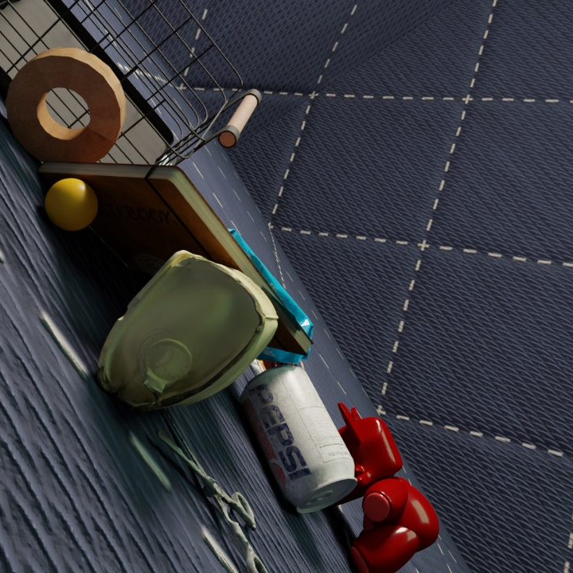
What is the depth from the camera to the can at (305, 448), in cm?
74.7
